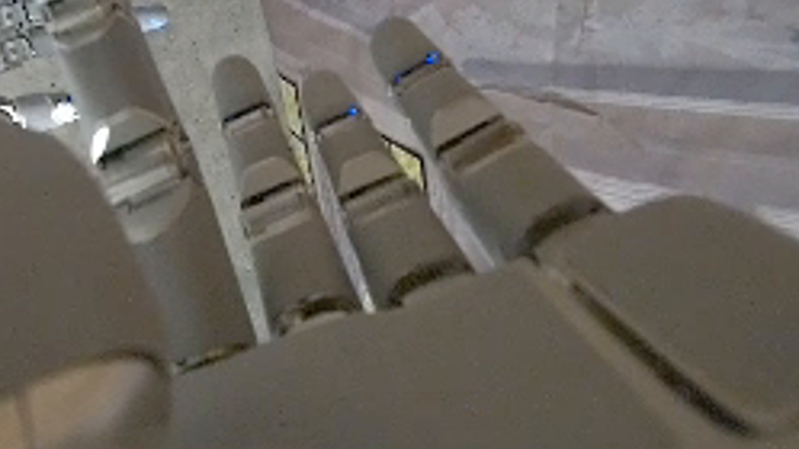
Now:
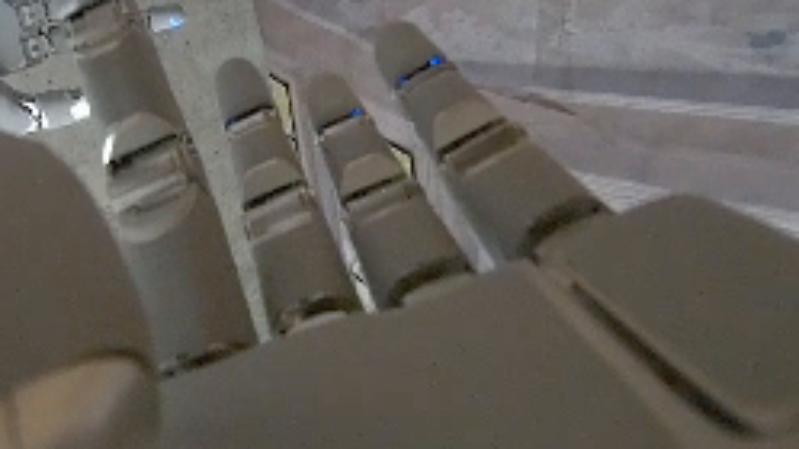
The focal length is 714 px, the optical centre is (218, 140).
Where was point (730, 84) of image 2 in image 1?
[769, 81]
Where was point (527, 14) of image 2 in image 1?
[546, 10]
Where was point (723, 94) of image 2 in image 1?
[762, 91]
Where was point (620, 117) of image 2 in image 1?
[650, 116]
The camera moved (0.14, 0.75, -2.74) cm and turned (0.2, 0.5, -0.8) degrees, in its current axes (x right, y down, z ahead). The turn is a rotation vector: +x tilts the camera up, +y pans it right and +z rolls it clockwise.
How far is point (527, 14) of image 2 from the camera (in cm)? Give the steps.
In image 1: (546, 10)
Lens distortion: small, but non-square pixels can throw off triangulation
Depth ≈ 65.7 cm
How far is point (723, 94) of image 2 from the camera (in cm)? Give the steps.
In image 1: (762, 91)
Lens distortion: small
Without the rotation = (762, 91) rotated by (-0.2, -0.5, 0.8) degrees = (753, 101)
Shift in x = 753 - 723 = 30 px
Pixels from centre = 753 - 218 = 535 px
Depth = (focal length × move right - pixels from centre × move ahead) / shift = (714 × 0.14 - 535 × (-2.74)) / 30 = (99.96 - (-1465.9)) / 30 = 1565.86 / 30 = 52.2 cm
